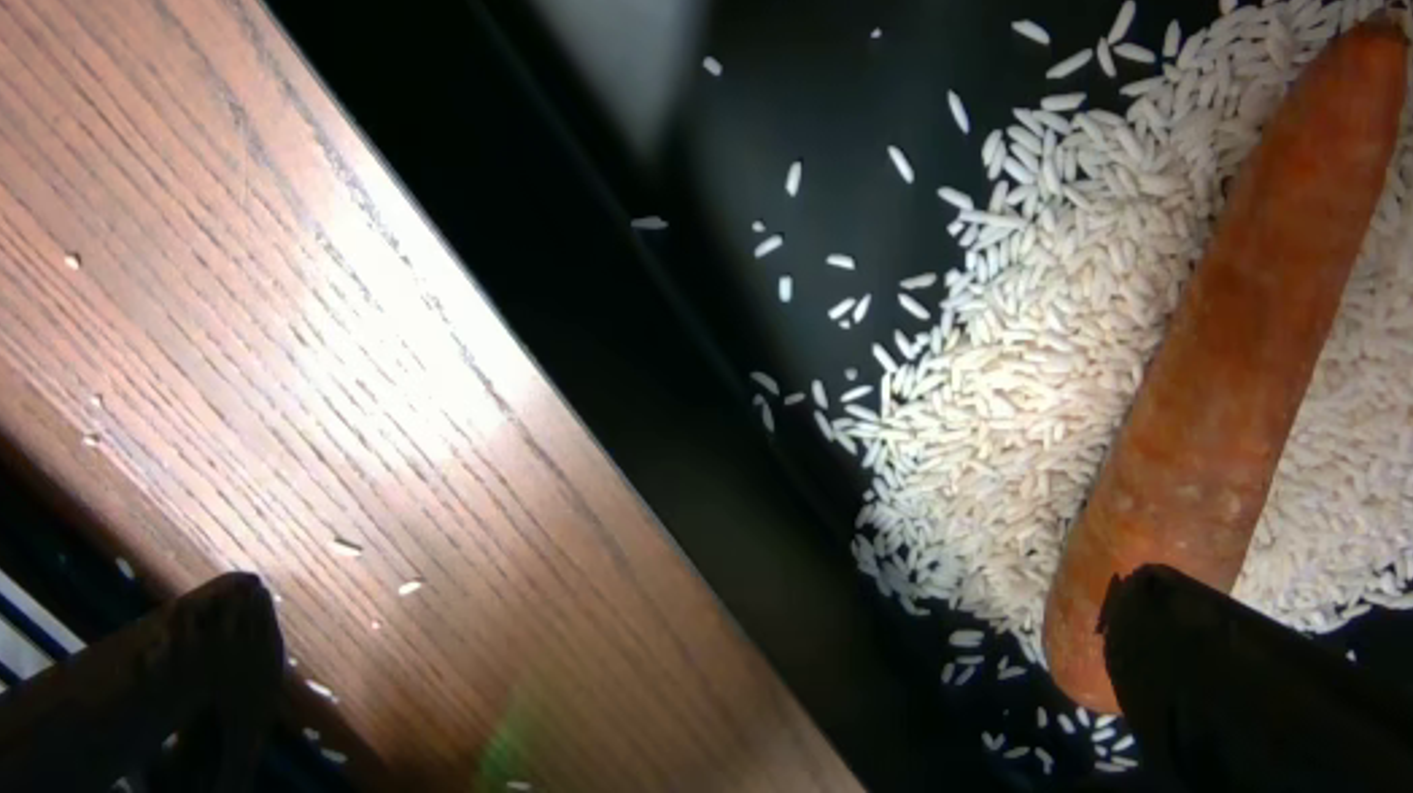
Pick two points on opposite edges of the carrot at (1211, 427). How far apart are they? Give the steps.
Actual size ≈ 12.6 cm
Edge pixels: (1083, 701), (1398, 33)
Size in the image = √((1398 − 1083)² + (701 − 33)²) = 739 px
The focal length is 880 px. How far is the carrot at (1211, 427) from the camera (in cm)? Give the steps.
Depth = focal length × actual size ÷ size in the image = 880 × 12.6 ÷ 739 = 15.0 cm
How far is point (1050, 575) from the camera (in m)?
0.18
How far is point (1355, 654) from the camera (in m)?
0.18
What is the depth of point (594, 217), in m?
0.16
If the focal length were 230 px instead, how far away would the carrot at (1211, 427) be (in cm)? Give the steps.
Depth = focal length × actual size ÷ size in the image = 230 × 12.6 ÷ 739 = 3.9 cm
